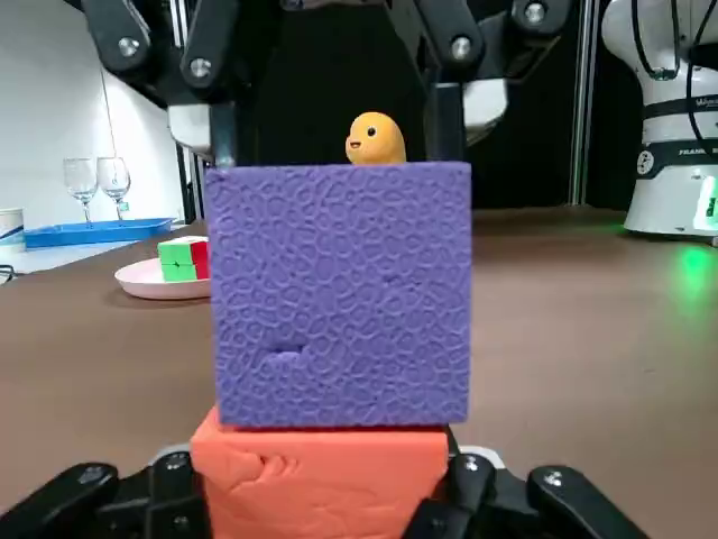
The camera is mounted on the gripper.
> The orange foam block seen at (275, 483) doesn't move. Which direction in the frame, up or down, does the purple foam block seen at (342, 263) have to travel to reach it?
down
> Seen from the wrist camera, is moving the plate seen at (148, 289) toward the purple foam block seen at (342, 263) a move to the right or to the left?
right
> The orange foam block seen at (275, 483): which way does the plate seen at (148, 289) have to move to get there, right or left?
right
